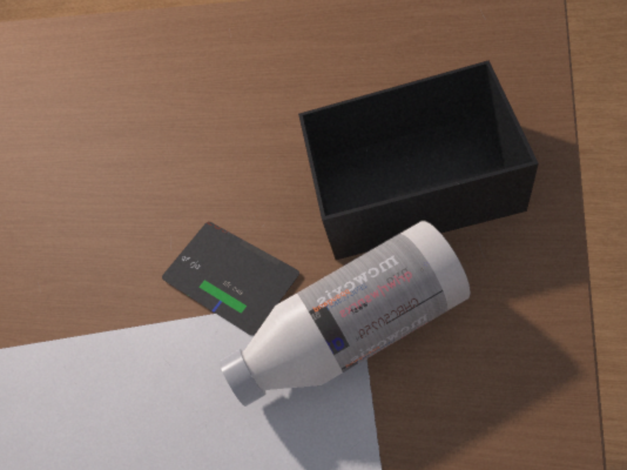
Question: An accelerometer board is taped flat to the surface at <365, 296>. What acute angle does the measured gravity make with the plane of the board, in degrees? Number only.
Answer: 75

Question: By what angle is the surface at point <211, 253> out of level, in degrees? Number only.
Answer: 0

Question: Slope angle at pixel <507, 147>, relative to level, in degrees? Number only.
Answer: 90

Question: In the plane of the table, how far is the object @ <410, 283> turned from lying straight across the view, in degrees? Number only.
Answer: 28

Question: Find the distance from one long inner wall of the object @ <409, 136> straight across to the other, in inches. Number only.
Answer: 3

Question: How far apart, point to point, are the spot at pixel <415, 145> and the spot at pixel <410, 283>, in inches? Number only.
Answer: 6

